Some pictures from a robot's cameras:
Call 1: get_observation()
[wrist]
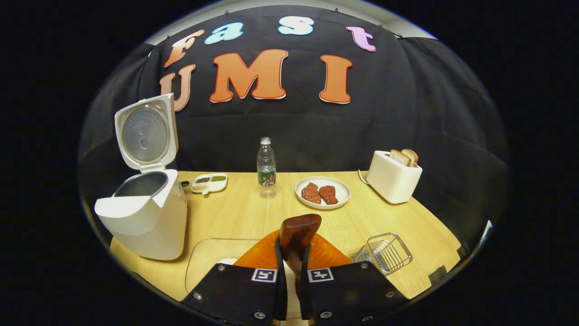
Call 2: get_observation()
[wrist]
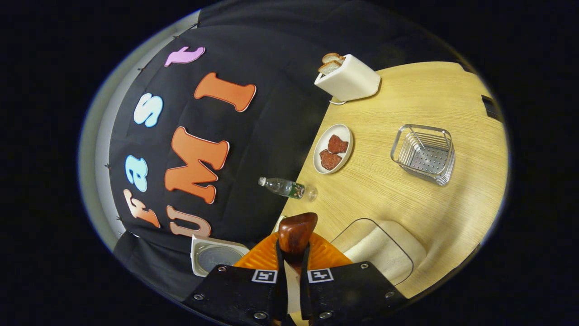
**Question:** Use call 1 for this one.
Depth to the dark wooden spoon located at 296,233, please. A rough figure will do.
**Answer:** About 9cm.

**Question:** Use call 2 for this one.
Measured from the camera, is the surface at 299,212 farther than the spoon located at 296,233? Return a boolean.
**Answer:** True

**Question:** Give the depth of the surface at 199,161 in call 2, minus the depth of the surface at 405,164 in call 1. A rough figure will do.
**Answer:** 21cm.

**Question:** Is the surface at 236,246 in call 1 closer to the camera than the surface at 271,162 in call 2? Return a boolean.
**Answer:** True

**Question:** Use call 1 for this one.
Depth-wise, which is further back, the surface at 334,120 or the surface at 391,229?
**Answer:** The surface at 334,120.

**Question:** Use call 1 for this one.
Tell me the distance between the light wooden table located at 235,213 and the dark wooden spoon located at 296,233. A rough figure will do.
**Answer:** About 37cm.

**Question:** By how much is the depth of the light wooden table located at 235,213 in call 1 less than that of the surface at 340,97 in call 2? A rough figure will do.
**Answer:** 8cm.

